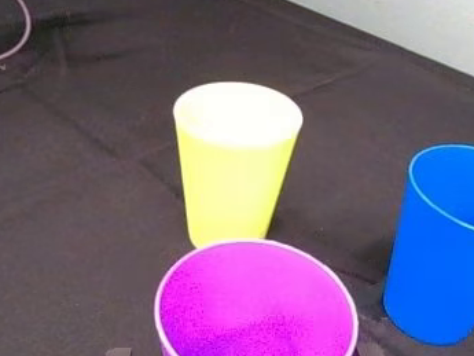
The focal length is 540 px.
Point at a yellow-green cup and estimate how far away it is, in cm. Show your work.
Pixel: (235, 145)
Edge pixels: (181, 168), (290, 154)
Size in the image = sqrt((290 - 181)^2 + (168 - 154)^2) = 110 px
True size: about 5.4 cm
Distance = focal length * true size / size in the image = 540 * 5.4 / 110 = 26.5 cm
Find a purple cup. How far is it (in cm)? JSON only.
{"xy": [256, 320], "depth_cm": 19.1}
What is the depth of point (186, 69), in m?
0.49
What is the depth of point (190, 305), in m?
0.18
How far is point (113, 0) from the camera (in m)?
0.62
